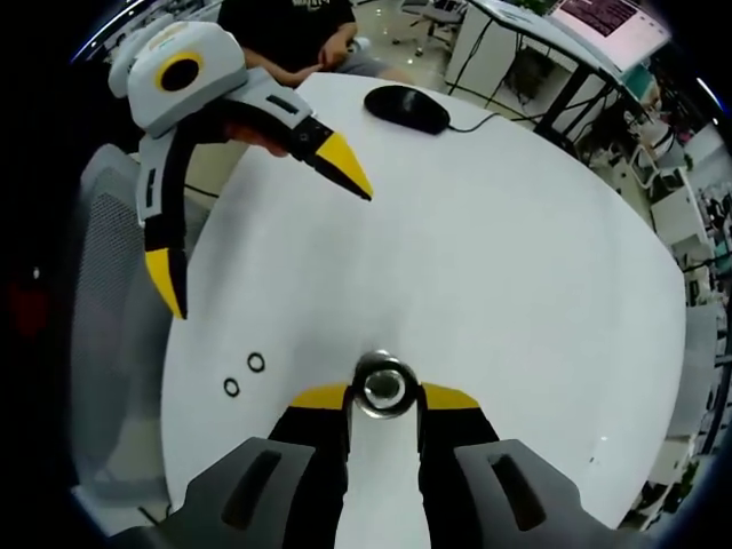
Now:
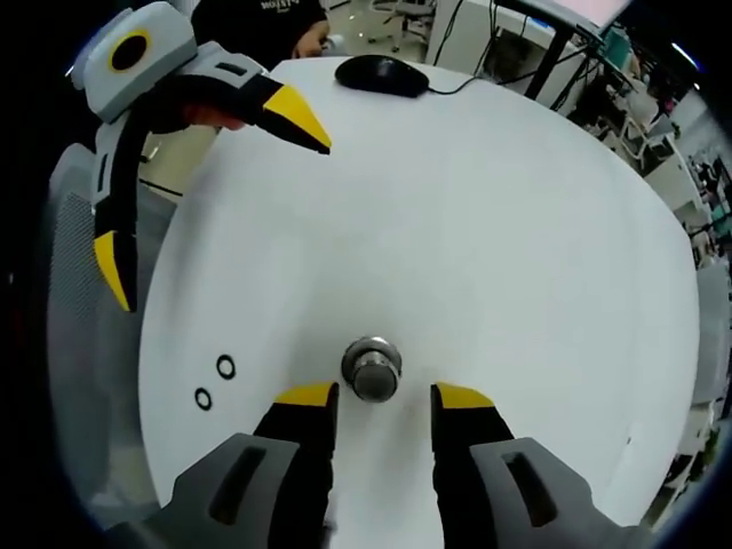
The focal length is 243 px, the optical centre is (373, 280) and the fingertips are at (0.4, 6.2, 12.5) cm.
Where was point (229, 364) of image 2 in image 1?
[259, 360]
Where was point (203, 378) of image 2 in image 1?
[232, 369]
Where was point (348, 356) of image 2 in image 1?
[363, 364]
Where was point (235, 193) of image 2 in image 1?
[270, 211]
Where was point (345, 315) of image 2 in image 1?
[360, 327]
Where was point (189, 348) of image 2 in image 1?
[220, 343]
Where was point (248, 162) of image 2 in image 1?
[283, 183]
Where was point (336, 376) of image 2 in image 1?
[349, 376]
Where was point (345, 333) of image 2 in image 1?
[358, 341]
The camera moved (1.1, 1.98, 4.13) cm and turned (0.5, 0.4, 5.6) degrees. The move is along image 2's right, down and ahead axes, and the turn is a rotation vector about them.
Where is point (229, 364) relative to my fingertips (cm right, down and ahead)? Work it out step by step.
Same point in image 1: (259, 360)
Lens distortion: too large to triangulate
Estimated depth ≈ 14.8 cm
Right of the camera ≈ -10.6 cm
Down from the camera ≈ 6.2 cm
From the fingertips = (right, down, depth) - fingertips = (-10.6, 6.2, 14.8) - (0.4, 6.2, 12.5) = (-11.0, 0.0, 2.3) cm
Between the fingers? no
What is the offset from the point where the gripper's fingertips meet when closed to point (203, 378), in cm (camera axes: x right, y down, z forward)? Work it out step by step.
Same point in image 1: (232, 369)
Lens distortion: too large to triangulate
Estimated depth ≈ 14.4 cm
Right of the camera ≈ -13.4 cm
Down from the camera ≈ 7.7 cm
From the fingertips = (right, down, depth) - fingertips = (-13.4, 7.7, 14.4) - (0.4, 6.2, 12.5) = (-13.8, 1.5, 1.9) cm
Between the fingers? no
